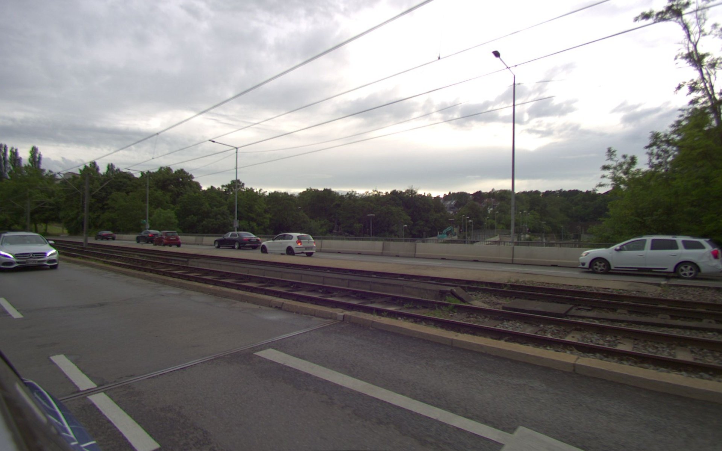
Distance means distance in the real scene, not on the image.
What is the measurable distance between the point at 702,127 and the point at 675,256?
8.27 meters

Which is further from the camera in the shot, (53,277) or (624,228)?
(624,228)

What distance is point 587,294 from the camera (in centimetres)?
1028

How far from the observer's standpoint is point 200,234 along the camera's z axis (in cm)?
7223

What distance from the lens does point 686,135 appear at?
18003mm

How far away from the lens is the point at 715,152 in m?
18.6

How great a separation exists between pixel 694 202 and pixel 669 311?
14267 mm

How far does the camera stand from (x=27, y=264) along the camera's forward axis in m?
14.9

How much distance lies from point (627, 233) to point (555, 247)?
3452mm

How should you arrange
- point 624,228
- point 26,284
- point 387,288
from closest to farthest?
point 387,288 < point 26,284 < point 624,228

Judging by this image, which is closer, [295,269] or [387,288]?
[387,288]

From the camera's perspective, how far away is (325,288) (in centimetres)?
1107

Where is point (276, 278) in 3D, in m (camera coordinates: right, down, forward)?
(-2.63, 1.78, 12.62)

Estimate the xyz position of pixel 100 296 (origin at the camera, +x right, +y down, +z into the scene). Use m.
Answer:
(-6.38, 1.75, 9.38)

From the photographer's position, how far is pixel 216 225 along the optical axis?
72193 mm

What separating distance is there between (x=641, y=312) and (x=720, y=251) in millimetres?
8605

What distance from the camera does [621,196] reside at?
21477mm

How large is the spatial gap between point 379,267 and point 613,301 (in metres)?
11.2

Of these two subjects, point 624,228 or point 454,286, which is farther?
point 624,228

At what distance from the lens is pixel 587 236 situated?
65.9 feet

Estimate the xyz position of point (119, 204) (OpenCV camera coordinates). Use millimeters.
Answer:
(-48920, -3917, 77623)

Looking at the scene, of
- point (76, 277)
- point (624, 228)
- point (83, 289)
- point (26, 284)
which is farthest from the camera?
point (624, 228)

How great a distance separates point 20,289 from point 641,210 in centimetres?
2445
